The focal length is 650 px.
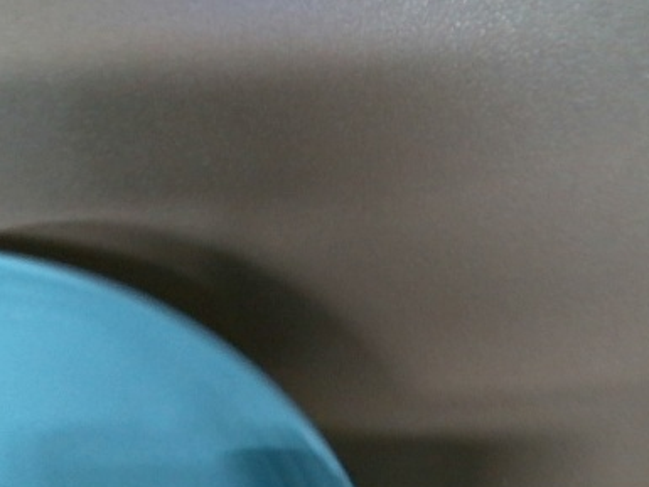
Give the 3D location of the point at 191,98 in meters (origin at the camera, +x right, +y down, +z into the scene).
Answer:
(-0.028, -0.031, 0.143)

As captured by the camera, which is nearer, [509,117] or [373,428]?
[509,117]

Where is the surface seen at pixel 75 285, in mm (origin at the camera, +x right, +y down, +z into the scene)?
(-58, 10, 152)

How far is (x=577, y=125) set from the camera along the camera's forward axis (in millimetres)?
136

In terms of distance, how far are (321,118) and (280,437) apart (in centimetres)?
7.9

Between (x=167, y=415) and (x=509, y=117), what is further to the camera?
(x=167, y=415)

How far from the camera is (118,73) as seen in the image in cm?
14.2

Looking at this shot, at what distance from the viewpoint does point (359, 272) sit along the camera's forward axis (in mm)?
150

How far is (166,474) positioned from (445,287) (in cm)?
9.0

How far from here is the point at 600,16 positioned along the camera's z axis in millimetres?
130

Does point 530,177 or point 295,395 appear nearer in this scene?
point 530,177

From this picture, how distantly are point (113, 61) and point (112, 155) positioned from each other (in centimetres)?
2.0

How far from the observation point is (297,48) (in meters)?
0.138

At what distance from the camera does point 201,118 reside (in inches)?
5.67

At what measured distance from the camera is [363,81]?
0.138 meters

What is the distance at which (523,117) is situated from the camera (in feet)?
0.449
